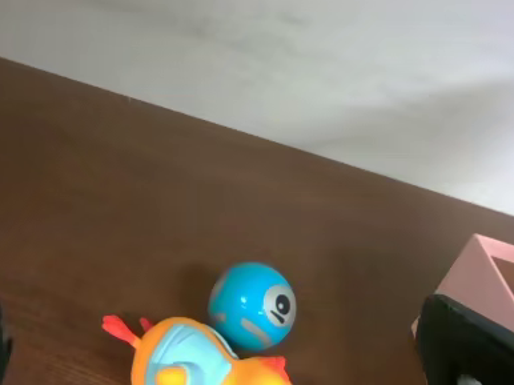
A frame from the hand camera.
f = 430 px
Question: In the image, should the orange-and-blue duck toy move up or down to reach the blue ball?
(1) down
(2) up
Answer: (2)

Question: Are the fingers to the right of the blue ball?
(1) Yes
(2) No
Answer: (2)

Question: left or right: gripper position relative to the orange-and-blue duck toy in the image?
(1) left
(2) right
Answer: (2)

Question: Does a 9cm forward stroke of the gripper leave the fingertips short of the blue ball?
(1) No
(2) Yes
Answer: (2)

